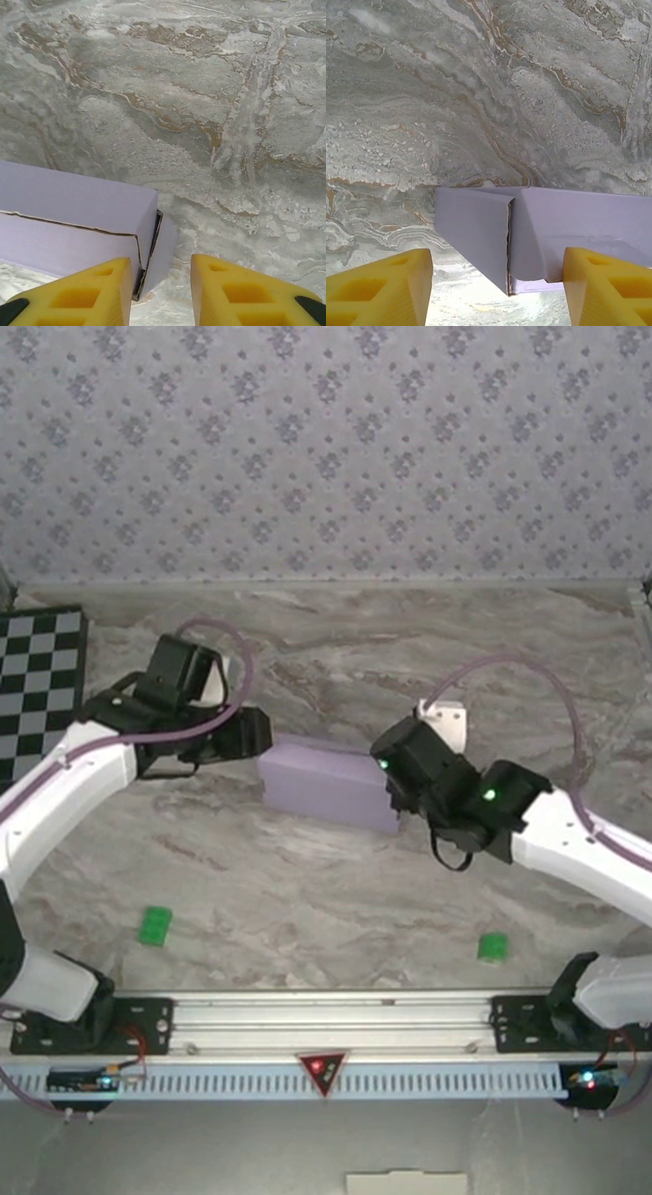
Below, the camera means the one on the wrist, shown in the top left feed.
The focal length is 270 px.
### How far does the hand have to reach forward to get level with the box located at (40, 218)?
27 mm

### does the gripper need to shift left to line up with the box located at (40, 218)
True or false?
True

